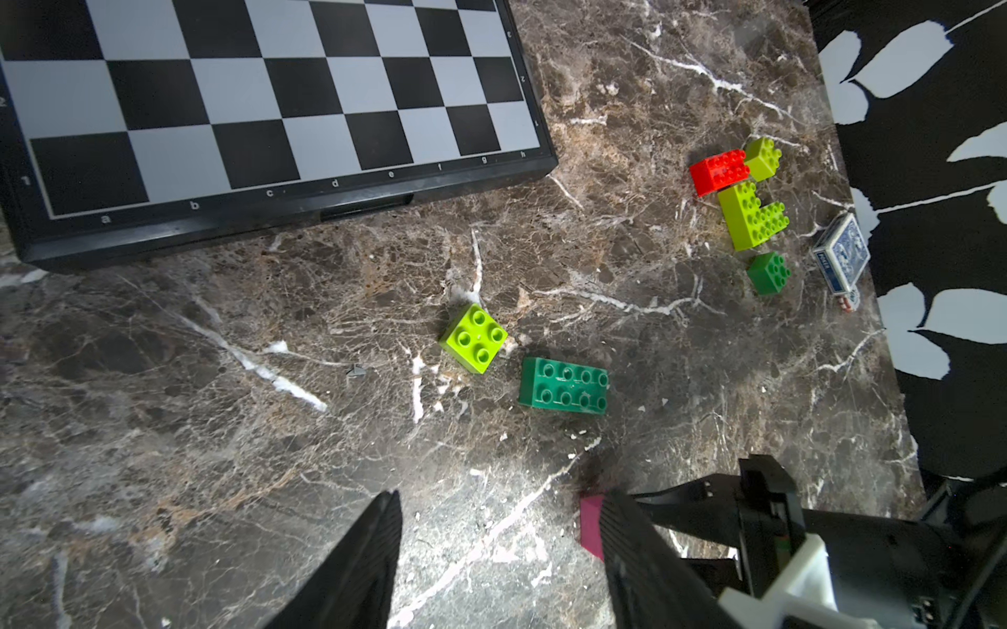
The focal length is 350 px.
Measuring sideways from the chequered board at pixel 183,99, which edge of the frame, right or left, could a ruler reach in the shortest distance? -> Left
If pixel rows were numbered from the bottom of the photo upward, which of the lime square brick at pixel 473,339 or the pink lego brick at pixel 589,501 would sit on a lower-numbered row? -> The pink lego brick
